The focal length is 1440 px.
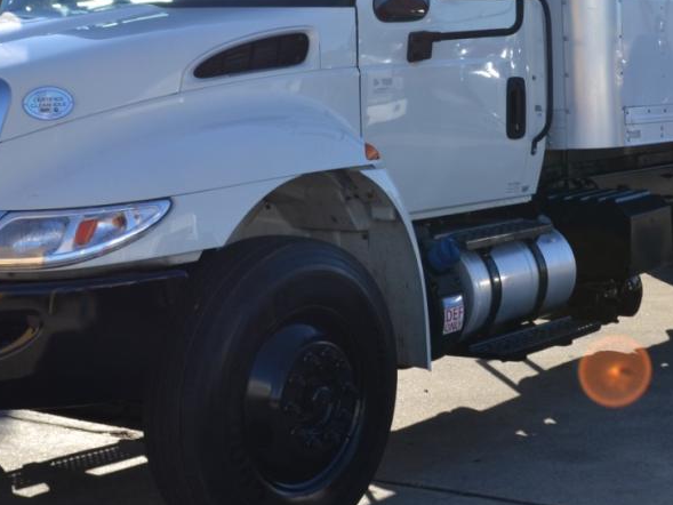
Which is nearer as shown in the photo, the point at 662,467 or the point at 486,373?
the point at 662,467

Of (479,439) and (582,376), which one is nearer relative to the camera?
(479,439)

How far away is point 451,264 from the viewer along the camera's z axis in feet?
18.9

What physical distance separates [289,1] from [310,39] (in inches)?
8.0

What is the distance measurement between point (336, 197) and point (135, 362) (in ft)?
3.93

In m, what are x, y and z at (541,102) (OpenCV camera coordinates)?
(0.90, -0.66, 6.29)

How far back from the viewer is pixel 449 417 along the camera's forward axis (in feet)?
22.4

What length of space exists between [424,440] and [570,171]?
1.54 meters

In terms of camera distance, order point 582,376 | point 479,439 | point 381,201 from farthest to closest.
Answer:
point 582,376 > point 479,439 > point 381,201

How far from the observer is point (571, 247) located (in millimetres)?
6657

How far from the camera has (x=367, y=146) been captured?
5289 mm

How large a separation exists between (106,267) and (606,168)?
349cm

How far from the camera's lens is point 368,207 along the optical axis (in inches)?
215

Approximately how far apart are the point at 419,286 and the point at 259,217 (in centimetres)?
66

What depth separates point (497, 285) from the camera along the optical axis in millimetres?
5955

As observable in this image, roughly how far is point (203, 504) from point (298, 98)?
1.42 meters

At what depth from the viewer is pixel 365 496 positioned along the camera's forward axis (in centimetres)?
564

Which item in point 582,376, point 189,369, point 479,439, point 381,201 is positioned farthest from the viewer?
point 582,376

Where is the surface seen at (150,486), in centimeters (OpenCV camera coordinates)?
(-72, 90, 584)

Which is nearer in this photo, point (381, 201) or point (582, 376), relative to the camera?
point (381, 201)

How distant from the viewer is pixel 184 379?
456 centimetres

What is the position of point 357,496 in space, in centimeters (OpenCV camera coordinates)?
(8, 84, 515)

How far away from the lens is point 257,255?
4795 mm
